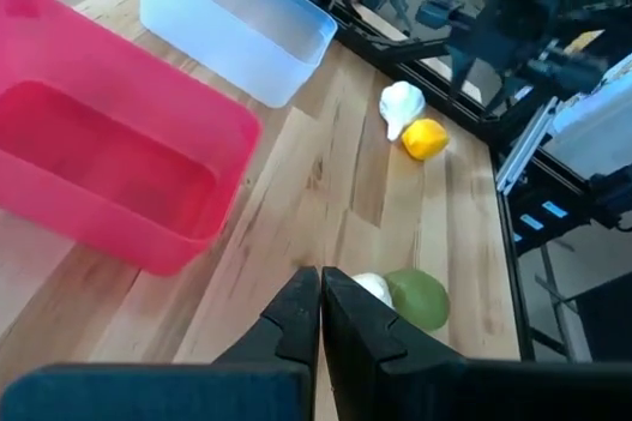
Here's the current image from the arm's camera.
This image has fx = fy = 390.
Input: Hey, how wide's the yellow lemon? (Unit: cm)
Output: 5.0 centimetres.
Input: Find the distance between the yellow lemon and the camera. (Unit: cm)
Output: 46.8 centimetres.
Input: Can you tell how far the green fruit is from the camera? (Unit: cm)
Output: 30.8 centimetres.
